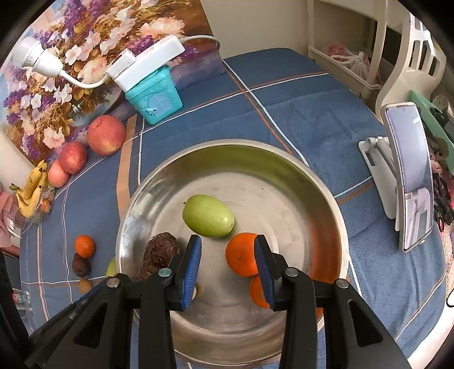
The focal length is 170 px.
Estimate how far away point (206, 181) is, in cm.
20.1
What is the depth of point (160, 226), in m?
0.194
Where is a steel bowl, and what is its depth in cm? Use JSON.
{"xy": [284, 182], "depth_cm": 17.1}
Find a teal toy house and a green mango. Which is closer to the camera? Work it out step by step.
Teal toy house: at (155, 99), depth ≈ 23.2 cm
Green mango: at (208, 216), depth ≈ 15.1 cm
Comparison: 15.1 < 23.2
Closer: green mango
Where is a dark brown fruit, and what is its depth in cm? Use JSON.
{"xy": [162, 253], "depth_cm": 15.5}
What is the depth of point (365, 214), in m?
0.147
